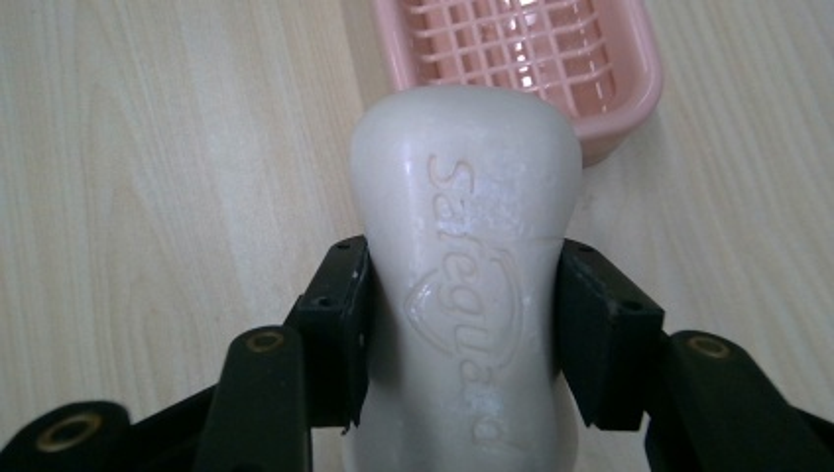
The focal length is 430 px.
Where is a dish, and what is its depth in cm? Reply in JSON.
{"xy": [532, 59], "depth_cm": 16.3}
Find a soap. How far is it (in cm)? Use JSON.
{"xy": [469, 244], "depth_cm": 7.4}
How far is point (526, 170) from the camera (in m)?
0.076
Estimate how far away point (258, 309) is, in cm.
16.0
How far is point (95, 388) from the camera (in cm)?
15.8
